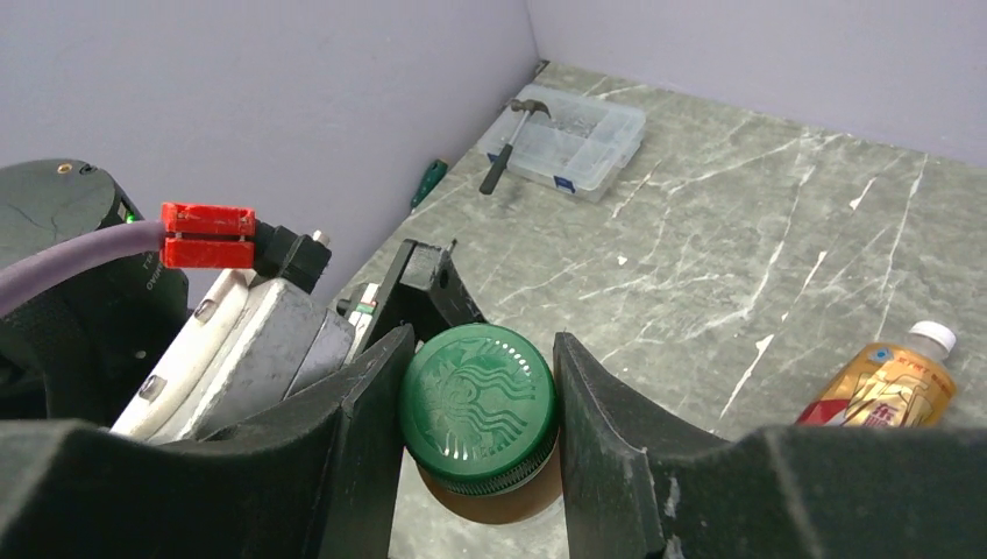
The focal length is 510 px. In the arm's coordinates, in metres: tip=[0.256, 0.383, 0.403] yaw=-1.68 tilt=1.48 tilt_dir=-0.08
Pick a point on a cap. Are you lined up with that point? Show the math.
Cap: pixel (477, 387)
Spot straight below the gripper: (653, 528)
Gap right in the image ≈ 0.007 m, ignoring height (the point only appears left of the landing spot because of the viewpoint)
Gap up in the image ≈ -0.022 m, ignoring height (the point only appears above the landing spot because of the viewpoint)
Image right, in the arm's axes = (cos(yaw), sin(yaw)) = (cos(-1.68), sin(-1.68)) = (-0.109, -0.994)
Image up, in the arm's axes = (-sin(yaw), cos(yaw)) = (0.994, -0.109)
Move = gap right * image right + gap up * image up = 0.007 * (-0.109, -0.994) + (-0.022) * (0.994, -0.109) = (-0.023, -0.005) m
New position = tip + move = (0.256, 0.383) + (-0.023, -0.005) = (0.233, 0.378) m
Length of the move = sqrt((-0.023)^2 + (-0.005)^2) = 0.024 m
Lined up (within 0.02 m)? 0.024 >= 0.02, so no
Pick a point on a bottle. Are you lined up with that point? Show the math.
Bottle: pixel (893, 389)
Spot straight below the gripper: (653, 528)
Gap right in the image ≈ 0.205 m
Gap up in the image ≈ 0.080 m
Image right, in the arm's axes = (cos(yaw), sin(yaw)) = (cos(-1.68), sin(-1.68)) = (-0.109, -0.994)
Image up, in the arm's axes = (-sin(yaw), cos(yaw)) = (0.994, -0.109)
Move = gap right * image right + gap up * image up = 0.205 * (-0.109, -0.994) + 0.080 * (0.994, -0.109) = (0.057, -0.212) m
New position = tip + move = (0.256, 0.383) + (0.057, -0.212) = (0.313, 0.171) m
Length of the move = sqrt(0.057^2 + (-0.212)^2) = 0.220 m
Lined up (within 0.02 m)? 0.220 >= 0.02, so no
